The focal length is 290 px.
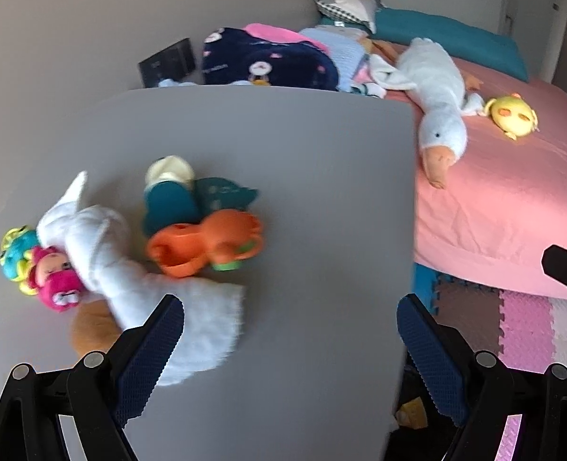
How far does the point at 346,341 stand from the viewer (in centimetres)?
15.5

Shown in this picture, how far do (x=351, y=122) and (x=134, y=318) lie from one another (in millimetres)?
277

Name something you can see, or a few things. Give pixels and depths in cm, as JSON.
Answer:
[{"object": "pink doll", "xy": [56, 280], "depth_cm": 15.1}, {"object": "white cloth", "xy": [124, 266], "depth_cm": 15.5}, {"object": "orange plastic toy", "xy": [204, 245], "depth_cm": 17.2}, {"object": "trash bag", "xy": [408, 456], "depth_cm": 51.6}]

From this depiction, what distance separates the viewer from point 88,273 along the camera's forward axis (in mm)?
143

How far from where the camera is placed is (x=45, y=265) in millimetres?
155

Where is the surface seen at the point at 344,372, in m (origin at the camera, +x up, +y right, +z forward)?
(-0.078, 0.033, 0.143)

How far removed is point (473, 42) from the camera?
1209 mm

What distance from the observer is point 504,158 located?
67.8cm

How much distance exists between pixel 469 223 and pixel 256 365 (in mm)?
797

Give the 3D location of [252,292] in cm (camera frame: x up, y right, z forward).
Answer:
(-3.9, -1.9, 17.9)

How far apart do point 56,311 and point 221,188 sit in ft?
0.576

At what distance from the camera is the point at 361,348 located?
0.152m

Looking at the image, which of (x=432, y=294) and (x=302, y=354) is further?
(x=432, y=294)

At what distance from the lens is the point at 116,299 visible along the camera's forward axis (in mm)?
142

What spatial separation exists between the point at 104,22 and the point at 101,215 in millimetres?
421

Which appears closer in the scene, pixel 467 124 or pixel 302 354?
pixel 302 354

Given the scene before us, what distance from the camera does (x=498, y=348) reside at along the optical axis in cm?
74.0

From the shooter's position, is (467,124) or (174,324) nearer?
(174,324)
